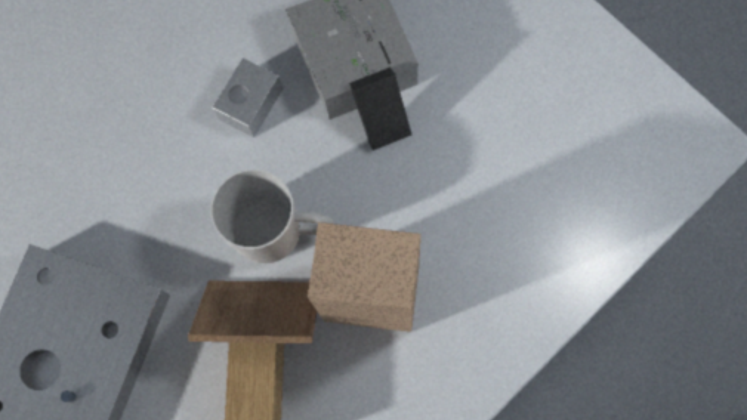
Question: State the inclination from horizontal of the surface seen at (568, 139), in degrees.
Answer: 0°.

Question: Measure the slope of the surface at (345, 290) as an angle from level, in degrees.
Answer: 0°.

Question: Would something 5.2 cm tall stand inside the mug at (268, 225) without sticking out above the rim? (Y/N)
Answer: Y.

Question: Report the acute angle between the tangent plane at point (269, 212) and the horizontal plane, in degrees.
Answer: 0°.

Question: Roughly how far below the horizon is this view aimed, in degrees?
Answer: 75°.

